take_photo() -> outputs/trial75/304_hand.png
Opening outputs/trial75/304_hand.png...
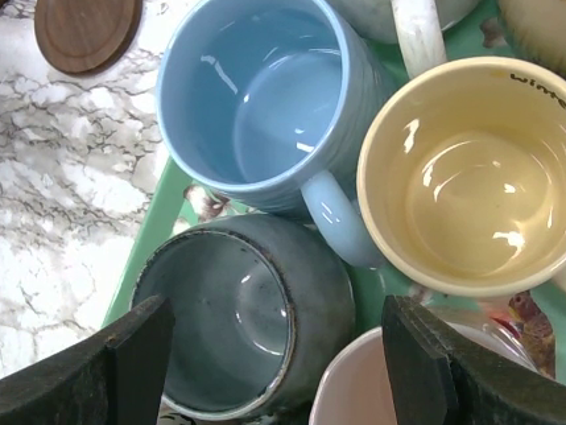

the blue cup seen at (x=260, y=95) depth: 29.9 cm
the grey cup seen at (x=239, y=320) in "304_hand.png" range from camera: 29.2 cm
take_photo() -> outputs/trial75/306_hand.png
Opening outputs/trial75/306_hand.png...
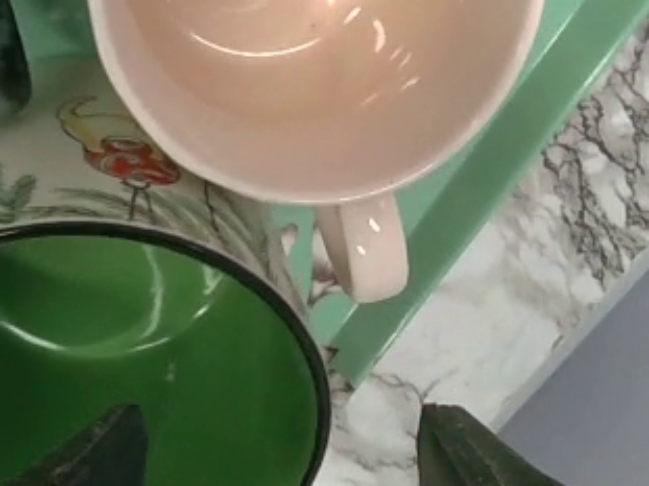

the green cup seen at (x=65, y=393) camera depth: 22.8 cm
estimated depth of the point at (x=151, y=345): 23.9 cm
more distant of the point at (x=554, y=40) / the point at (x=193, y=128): the point at (x=554, y=40)
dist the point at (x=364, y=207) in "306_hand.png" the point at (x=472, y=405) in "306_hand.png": 17.6 cm
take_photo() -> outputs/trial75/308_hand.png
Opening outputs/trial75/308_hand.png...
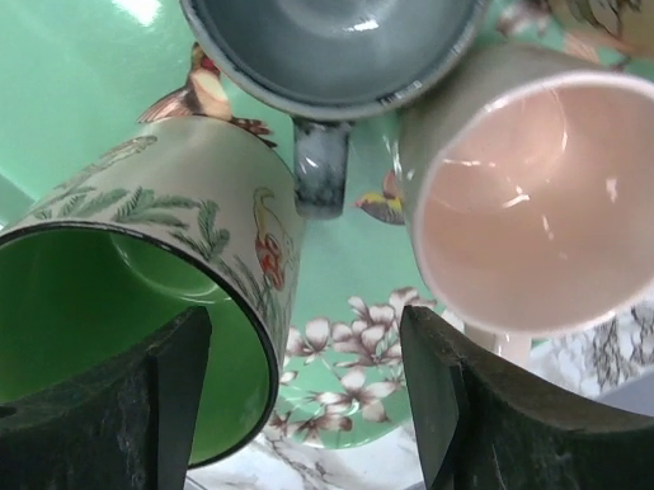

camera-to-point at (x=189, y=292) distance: 25.3 cm
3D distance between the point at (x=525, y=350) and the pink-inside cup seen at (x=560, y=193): 7.3 cm
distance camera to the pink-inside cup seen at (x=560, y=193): 21.5 cm
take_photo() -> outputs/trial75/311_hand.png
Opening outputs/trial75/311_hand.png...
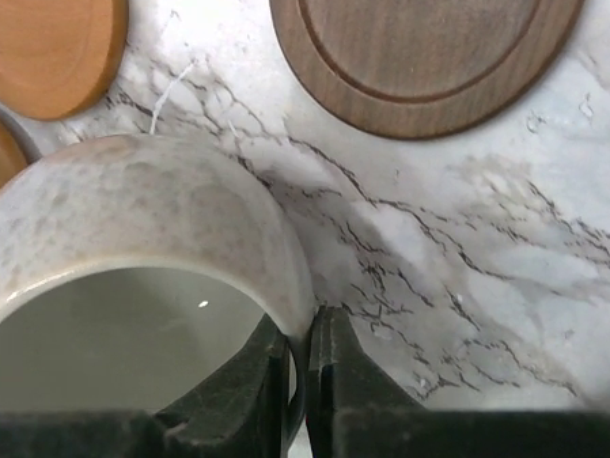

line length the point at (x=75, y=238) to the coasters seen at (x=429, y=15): 10.8 cm
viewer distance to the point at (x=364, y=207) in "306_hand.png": 18.9 cm
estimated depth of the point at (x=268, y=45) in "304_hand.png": 27.1 cm
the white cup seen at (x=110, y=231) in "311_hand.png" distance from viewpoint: 11.4 cm
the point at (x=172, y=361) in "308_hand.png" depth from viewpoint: 11.0 cm
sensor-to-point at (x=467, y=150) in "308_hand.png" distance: 22.4 cm
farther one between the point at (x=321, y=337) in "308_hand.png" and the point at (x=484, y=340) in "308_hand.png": the point at (x=321, y=337) in "308_hand.png"
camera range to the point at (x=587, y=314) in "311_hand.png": 15.4 cm
